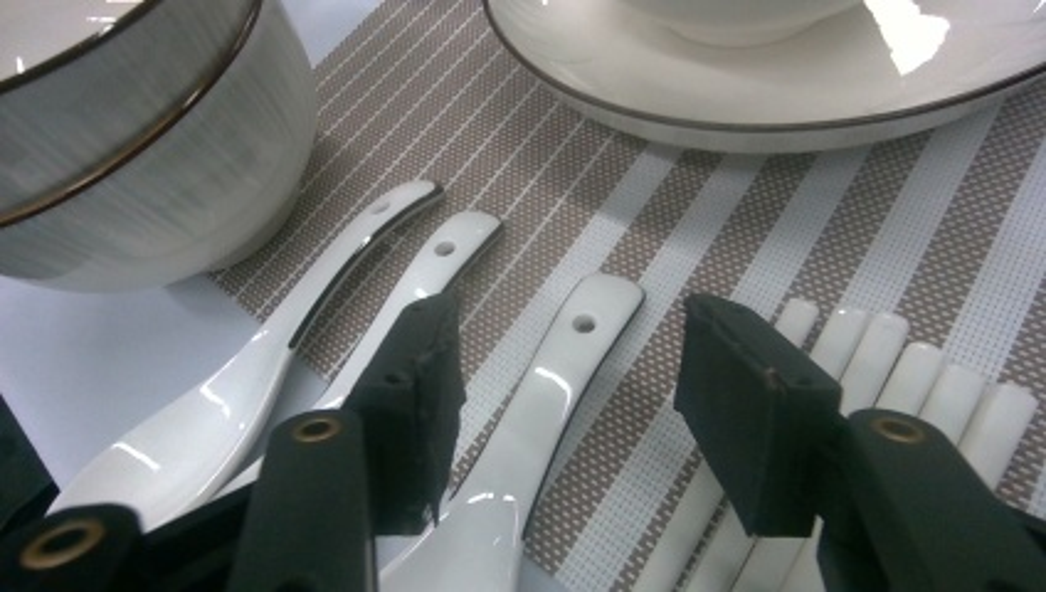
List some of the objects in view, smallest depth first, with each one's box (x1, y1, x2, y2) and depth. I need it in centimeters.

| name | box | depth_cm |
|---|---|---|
| white chopstick | [733, 313, 908, 592] | 10.3 |
| white chopstick | [780, 365, 984, 592] | 10.8 |
| white chopstick | [634, 298, 819, 592] | 11.1 |
| white ceramic spoon | [380, 274, 644, 592] | 11.9 |
| white ceramic bowl | [0, 0, 316, 291] | 12.1 |
| striped placemat | [215, 0, 1046, 592] | 13.3 |
| white ceramic spoon | [49, 180, 442, 530] | 13.3 |
| white plate | [484, 0, 1046, 153] | 15.1 |
| white ceramic spoon | [220, 212, 501, 496] | 15.5 |

